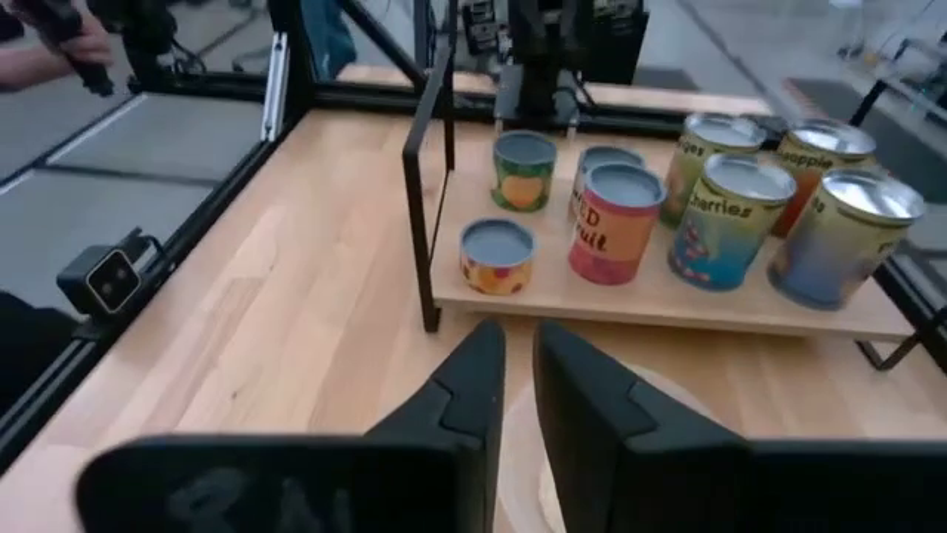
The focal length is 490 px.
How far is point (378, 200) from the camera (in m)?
0.57
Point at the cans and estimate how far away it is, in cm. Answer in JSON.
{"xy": [614, 222], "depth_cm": 37.5}
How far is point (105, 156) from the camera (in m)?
2.26
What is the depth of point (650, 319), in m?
0.40
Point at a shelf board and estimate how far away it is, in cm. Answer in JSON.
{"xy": [668, 308], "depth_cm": 40.2}
